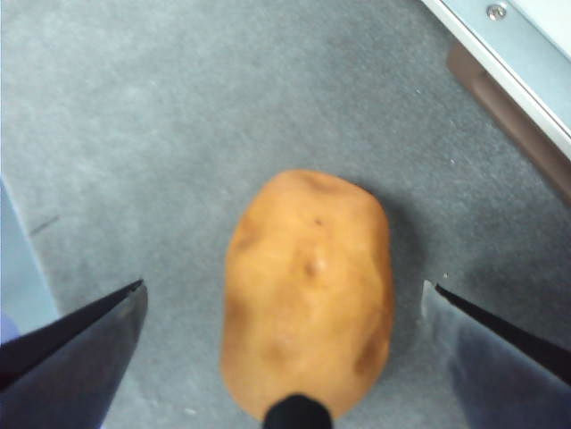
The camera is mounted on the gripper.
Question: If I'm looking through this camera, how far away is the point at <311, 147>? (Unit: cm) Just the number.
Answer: 19.4

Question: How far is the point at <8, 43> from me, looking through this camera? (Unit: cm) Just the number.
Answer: 25.2

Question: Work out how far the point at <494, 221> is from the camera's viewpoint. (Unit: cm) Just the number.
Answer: 17.1

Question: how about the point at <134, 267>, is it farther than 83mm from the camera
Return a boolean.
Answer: True

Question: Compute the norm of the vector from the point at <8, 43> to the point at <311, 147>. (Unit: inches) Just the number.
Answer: 8.3

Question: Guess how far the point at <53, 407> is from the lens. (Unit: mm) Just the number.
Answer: 84

